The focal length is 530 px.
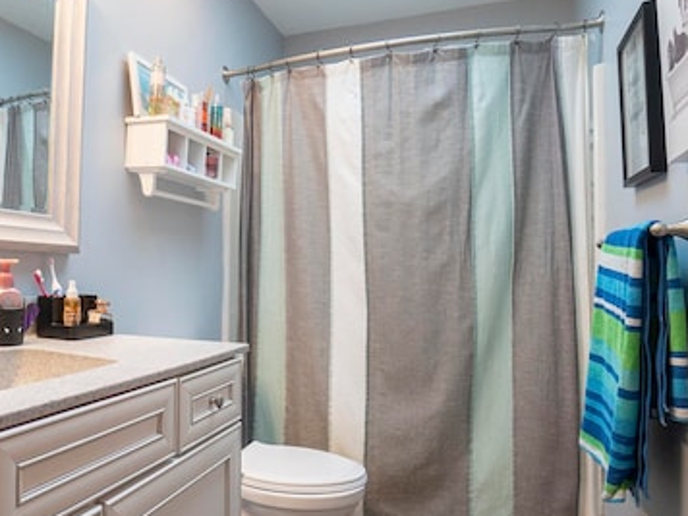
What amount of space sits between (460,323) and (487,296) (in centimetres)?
14

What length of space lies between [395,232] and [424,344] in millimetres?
448

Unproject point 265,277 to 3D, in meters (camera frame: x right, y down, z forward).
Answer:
(-0.35, 0.08, 2.25)

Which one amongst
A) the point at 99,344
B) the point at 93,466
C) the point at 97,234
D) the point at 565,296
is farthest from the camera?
the point at 565,296

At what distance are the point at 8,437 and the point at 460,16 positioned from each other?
2.74 m

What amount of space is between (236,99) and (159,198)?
31.5 inches

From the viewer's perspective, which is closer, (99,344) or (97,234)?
(99,344)

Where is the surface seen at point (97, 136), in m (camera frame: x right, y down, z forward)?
(-0.75, -0.37, 1.51)

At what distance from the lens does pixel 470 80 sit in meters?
2.12

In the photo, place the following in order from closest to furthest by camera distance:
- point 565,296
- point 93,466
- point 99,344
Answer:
1. point 93,466
2. point 99,344
3. point 565,296

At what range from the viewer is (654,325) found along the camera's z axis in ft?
4.26

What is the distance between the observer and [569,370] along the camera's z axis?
200cm

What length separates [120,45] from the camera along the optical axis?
1614 millimetres

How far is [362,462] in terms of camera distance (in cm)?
211

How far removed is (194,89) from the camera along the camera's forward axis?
6.79ft

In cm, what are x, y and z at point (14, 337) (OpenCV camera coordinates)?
(-78, 19, 113)

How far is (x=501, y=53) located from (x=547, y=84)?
0.20m

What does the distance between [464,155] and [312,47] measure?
4.22ft

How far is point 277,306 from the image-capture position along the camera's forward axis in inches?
88.1

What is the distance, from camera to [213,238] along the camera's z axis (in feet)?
7.29

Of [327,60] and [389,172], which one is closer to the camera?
[389,172]

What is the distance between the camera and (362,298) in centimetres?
215
